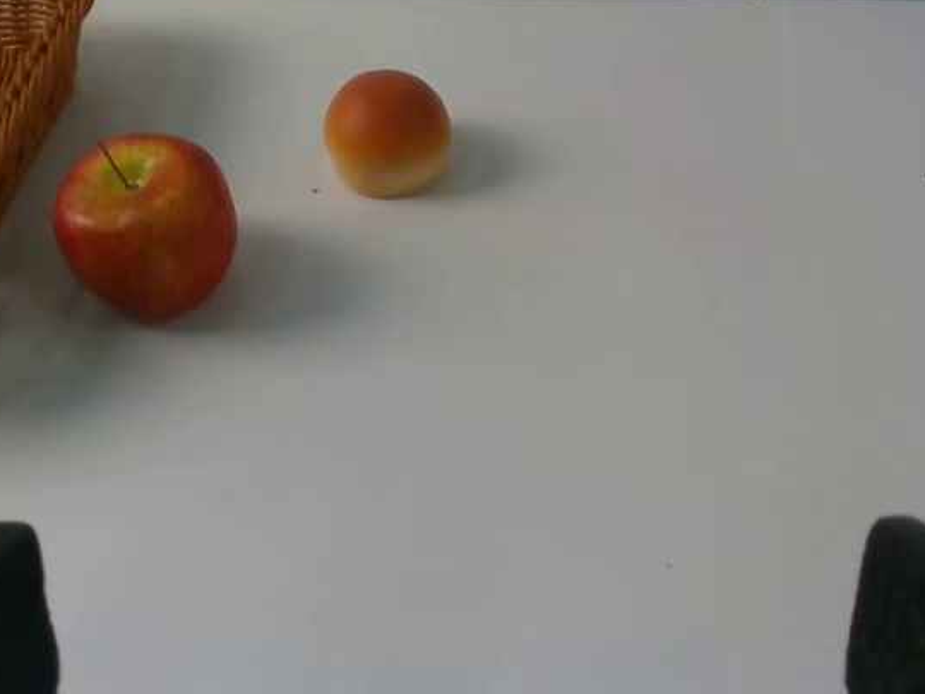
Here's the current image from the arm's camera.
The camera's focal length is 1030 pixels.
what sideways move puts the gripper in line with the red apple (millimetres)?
116 mm to the left
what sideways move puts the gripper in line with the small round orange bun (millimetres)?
13 mm to the left
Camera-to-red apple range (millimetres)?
445 mm
